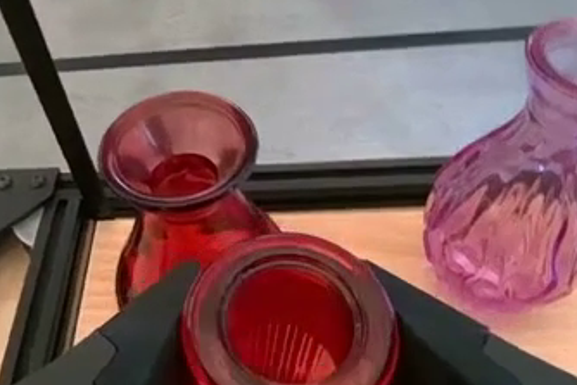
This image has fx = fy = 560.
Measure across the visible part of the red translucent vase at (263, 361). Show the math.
Actual size: about 2.9 cm
Opposite edges: (186, 361), (394, 363)
Size in pixels = sqrt((394 - 186)^2 + (363 - 361)^2) = 208 px
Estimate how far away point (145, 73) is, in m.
1.651
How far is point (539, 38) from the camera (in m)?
0.154
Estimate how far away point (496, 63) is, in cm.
155.3
